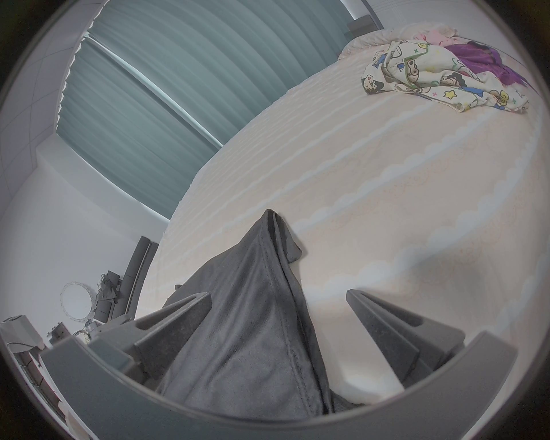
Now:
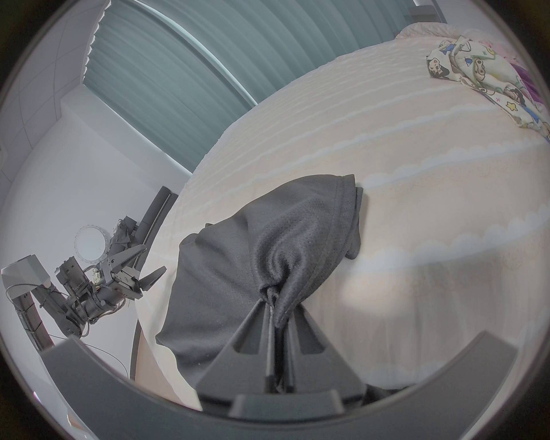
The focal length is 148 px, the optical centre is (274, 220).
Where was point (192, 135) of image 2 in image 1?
[165, 182]
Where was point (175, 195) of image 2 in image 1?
[155, 244]
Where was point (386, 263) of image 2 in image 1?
[335, 289]
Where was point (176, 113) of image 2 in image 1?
[147, 163]
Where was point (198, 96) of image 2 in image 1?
[167, 144]
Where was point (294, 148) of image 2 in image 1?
[254, 193]
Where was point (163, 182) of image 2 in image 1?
[142, 232]
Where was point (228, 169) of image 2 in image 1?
[201, 218]
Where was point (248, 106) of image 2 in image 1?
[215, 148]
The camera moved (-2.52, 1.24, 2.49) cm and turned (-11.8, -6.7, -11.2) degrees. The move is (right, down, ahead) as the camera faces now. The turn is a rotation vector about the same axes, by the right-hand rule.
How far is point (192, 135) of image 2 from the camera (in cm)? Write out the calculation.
Match in image 1: (165, 182)
Lens distortion: too large to triangulate
Depth: about 157.9 cm
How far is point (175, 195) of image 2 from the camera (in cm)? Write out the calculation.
Match in image 1: (155, 244)
Lens distortion: too large to triangulate
Depth: about 190.4 cm
